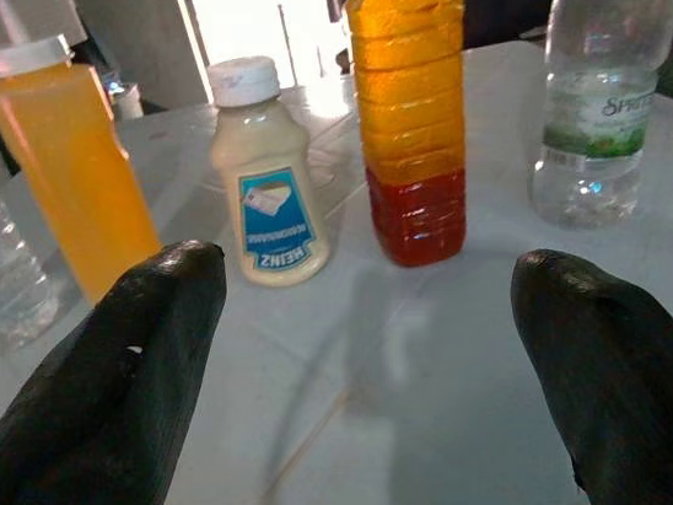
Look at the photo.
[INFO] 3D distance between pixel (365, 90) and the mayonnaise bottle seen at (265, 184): 7.7 cm
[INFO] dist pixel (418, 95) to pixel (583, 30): 10.4 cm
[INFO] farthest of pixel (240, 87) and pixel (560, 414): Pixel (240, 87)
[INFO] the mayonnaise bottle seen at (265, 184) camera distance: 28.5 cm
